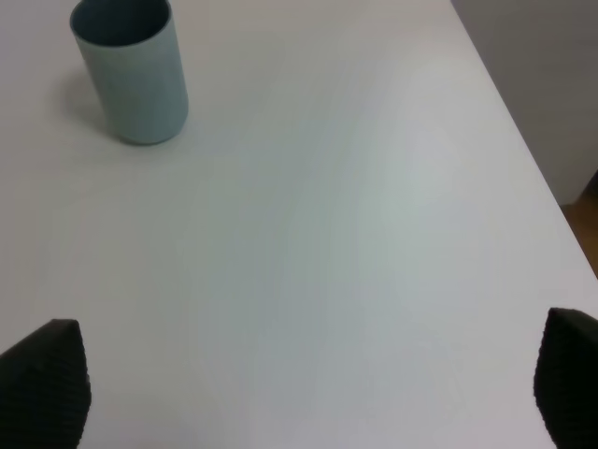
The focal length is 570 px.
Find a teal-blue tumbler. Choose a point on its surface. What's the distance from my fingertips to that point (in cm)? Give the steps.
Where the fingertips would meet: at (312, 367), depth: about 12.0 cm
Teal-blue tumbler: at (132, 70), depth: about 40.2 cm
Forward = object depth - fingertip depth = 40.2 - 12.0 = 28.2 cm
Right of the fingertips: about -12.1 cm
Down from the fingertips: about -13.8 cm
Total distance = sqrt(forward^2 + right^2 + down^2) = sqrt(28.2^2 + (-12.1)^2 + (-13.8)^2) = 33.6 cm
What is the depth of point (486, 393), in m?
0.357
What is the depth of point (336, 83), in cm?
53.6
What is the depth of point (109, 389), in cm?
34.5
